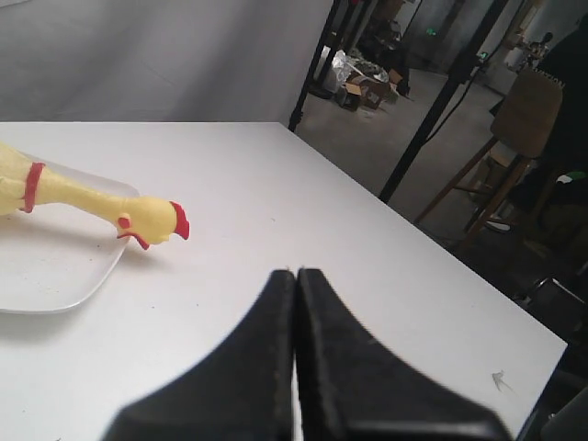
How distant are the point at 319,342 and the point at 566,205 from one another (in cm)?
255.1

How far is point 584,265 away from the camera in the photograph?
8.233 feet

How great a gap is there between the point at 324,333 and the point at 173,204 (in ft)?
1.365

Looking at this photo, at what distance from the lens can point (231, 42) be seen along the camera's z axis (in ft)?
3.245

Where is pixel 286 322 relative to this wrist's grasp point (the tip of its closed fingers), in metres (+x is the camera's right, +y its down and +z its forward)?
(-0.003, -0.008, -0.032)

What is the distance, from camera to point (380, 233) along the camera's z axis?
73.5 cm

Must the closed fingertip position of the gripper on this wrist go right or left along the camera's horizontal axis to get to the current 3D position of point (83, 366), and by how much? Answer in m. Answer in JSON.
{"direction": "left", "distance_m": 0.168}

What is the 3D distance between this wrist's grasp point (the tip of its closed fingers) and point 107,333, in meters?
0.329

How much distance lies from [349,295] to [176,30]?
0.626 metres

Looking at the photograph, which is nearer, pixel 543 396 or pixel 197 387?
pixel 197 387

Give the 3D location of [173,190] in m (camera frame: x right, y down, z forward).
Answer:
(-0.160, -0.013, 0.609)

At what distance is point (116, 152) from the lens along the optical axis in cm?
63.1

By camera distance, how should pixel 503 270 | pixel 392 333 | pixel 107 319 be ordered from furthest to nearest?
pixel 503 270, pixel 392 333, pixel 107 319

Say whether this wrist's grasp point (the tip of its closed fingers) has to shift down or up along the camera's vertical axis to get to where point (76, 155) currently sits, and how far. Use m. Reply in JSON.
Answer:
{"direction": "up", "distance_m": 0.089}

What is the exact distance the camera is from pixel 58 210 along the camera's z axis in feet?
1.589

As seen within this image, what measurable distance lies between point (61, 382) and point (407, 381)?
35.7cm

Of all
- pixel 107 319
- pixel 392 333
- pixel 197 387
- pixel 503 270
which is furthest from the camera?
pixel 503 270

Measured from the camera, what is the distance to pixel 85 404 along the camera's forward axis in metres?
0.340

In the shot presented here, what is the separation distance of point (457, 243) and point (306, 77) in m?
1.558

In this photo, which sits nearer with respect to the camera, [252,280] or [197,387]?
[197,387]

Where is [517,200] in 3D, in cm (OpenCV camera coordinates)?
(114.4, 0.3, 231.5)

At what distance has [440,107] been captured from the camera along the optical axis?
3.936 feet

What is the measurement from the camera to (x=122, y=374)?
37.0cm

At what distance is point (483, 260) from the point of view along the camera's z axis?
238.4 cm

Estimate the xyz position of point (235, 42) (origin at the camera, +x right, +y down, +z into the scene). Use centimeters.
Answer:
(-12.4, -34.5, 99.4)

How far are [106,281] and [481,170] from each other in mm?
2703
